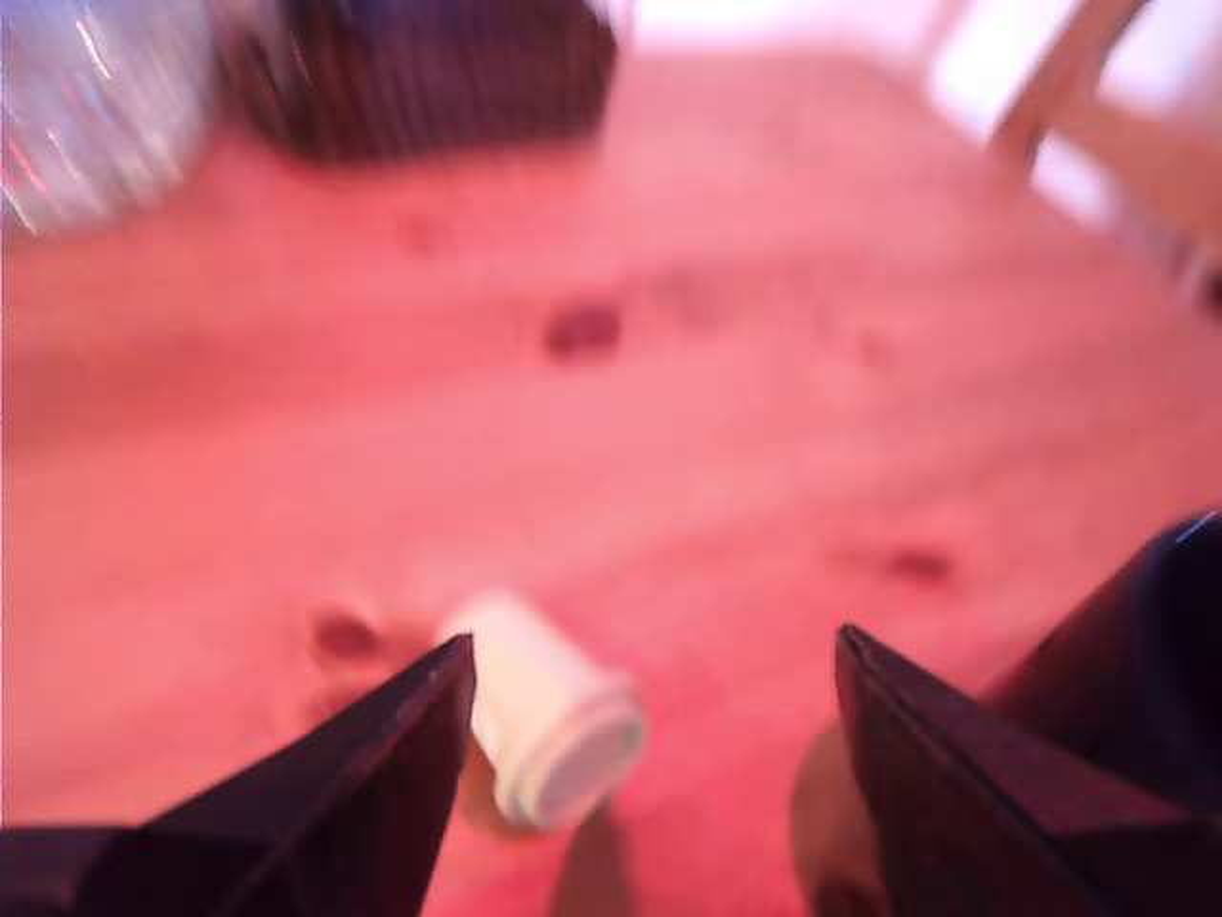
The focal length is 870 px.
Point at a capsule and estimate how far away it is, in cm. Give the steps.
Pixel: (545, 715)
Opposite edges: (512, 592), (591, 815)
Apparent size = sqrt((591 - 512)^2 + (815 - 592)^2) = 237 px
Actual size ≈ 4.7 cm
Distance = focal length * actual size / apparent size = 870 * 4.7 / 237 = 17.3 cm
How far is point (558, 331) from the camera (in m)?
0.28
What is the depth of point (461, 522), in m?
0.22
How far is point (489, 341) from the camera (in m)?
0.27
